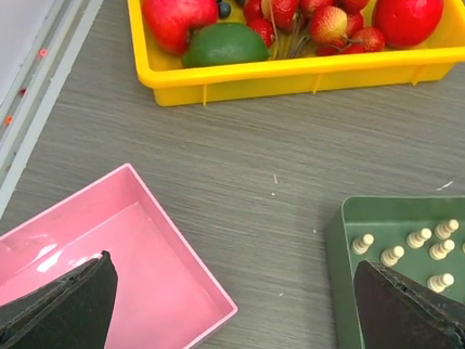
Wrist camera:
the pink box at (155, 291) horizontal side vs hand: left
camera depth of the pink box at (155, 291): 0.376 meters
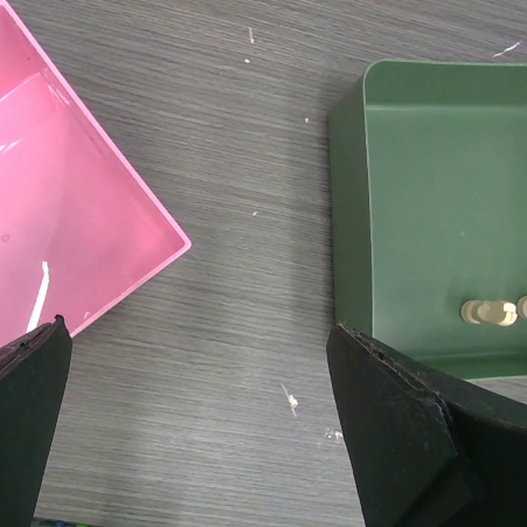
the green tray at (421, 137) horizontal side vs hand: right
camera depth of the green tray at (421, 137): 0.313 meters
